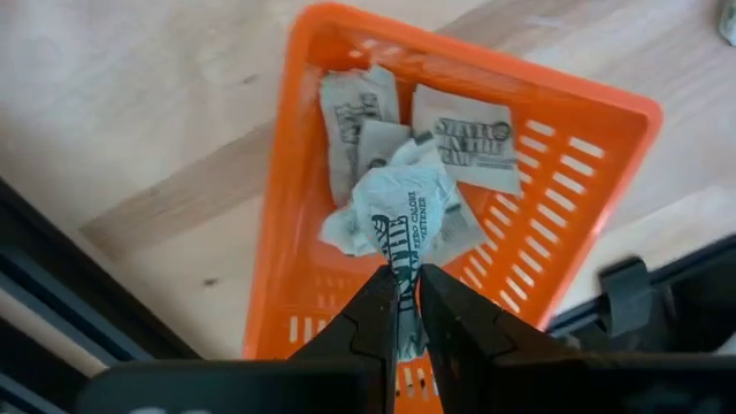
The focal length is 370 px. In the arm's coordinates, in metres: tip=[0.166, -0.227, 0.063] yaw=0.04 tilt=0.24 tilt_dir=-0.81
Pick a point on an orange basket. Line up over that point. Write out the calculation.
Orange basket: at (575, 162)
Going straight down, the gripper lands at: (370, 180)
Gap right in the image ≈ 0.070 m
Gap up in the image ≈ 0.018 m
Image right, in the arm's axes = (cos(yaw), sin(yaw)) = (cos(0.04), sin(0.04)) = (0.999, 0.040)
Image up, in the arm's axes = (-sin(yaw), cos(yaw)) = (-0.040, 0.999)
Move = gap right × image right + gap up × image up = 0.070 × (0.999, 0.040) + 0.018 × (-0.040, 0.999) = (0.069, 0.021) m
New position = tip + move = (0.166, -0.227) + (0.069, 0.021) = (0.235, -0.206) m
Length of the move = √(0.069² + 0.021²) = 0.072 m
Lined up to begin with (within 0.02 m)? 0.072 ≥ 0.02, so no
